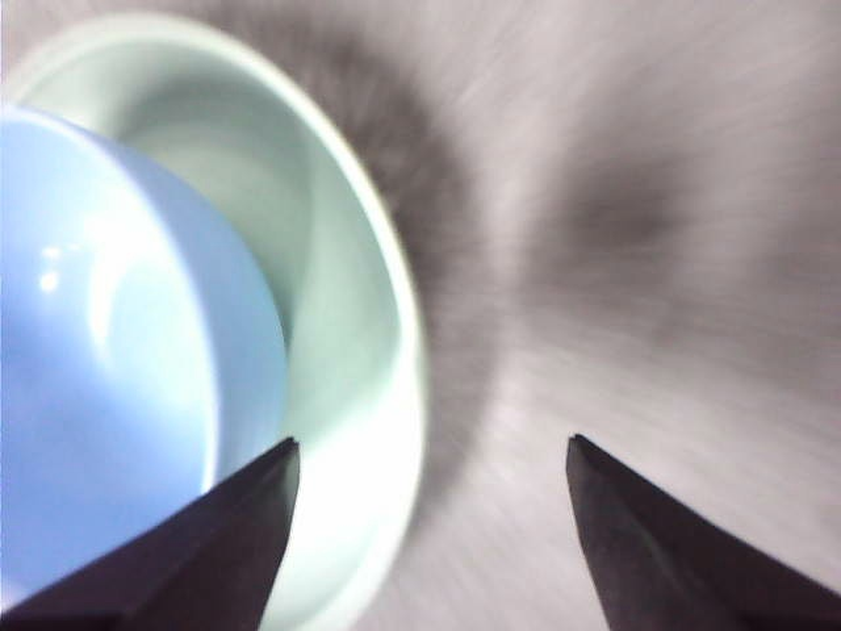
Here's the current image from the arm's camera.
What's the distance from my viewpoint to the bowl @ (107, 356)? Measure in millimetres. Number only.
203
Which way is the bowl @ (107, 356), left or right of the gripper jaws?
left
Should you shift left or right to be lined up with the plate @ (356, 330)?
left
If we only count the gripper's forward direction, how far is the plate @ (356, 330) from the fingertips? Measure in millimetres. Number only.
52
